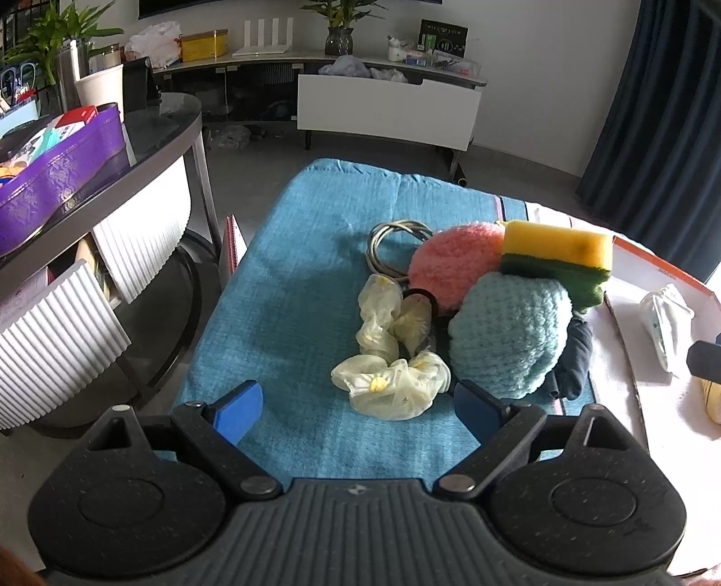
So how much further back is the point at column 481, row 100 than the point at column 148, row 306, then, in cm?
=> 53.5
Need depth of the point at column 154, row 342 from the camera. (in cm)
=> 60.1
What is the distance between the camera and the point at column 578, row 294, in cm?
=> 17.0
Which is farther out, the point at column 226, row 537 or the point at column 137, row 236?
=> point at column 137, row 236
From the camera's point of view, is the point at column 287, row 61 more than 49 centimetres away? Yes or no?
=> yes
